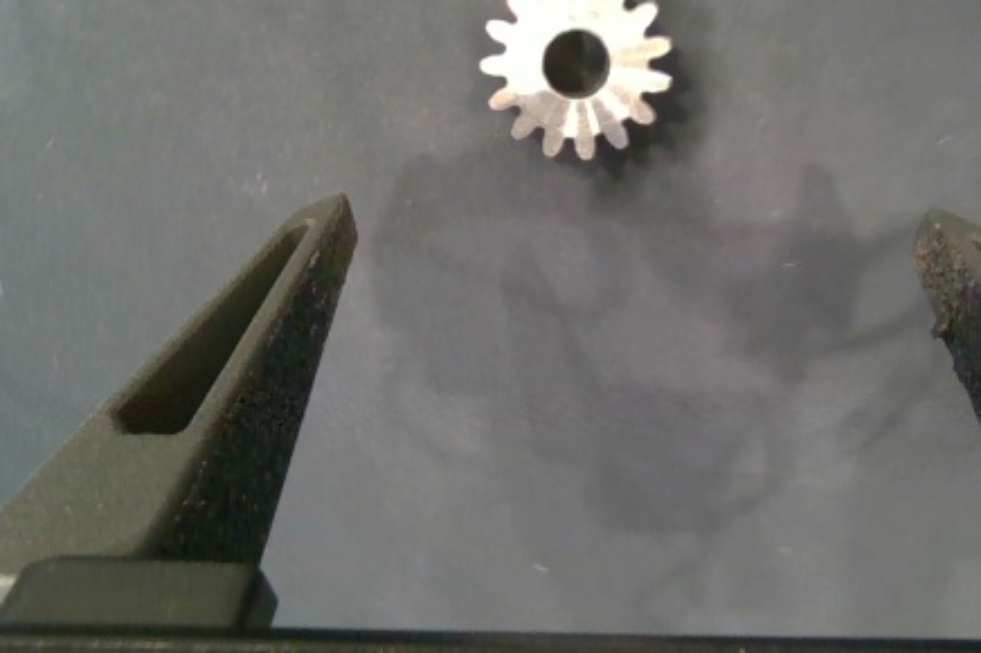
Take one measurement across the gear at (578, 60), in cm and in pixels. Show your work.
Real size ≈ 3.6 cm
Edges: (506, 79), (666, 39)
Size in the image = √((666 − 506)² + (79 − 39)²) = 165 px
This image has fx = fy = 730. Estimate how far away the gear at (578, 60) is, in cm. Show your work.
Distance from the camera = focal length × real size ÷ size in the image = 730 × 3.6 ÷ 165 = 15.9 cm
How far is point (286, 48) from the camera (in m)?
0.18
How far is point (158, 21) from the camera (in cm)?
17.6
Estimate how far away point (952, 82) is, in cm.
18.8
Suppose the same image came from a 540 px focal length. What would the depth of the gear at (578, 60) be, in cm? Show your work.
Distance from the camera = focal length × real size ÷ size in the image = 540 × 3.6 ÷ 165 = 11.8 cm
